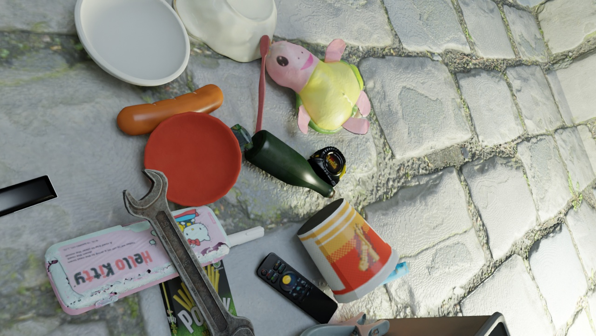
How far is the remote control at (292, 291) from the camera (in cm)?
64.8
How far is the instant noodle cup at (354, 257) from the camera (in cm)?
67.7
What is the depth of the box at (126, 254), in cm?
49.1
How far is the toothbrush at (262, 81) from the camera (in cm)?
69.7
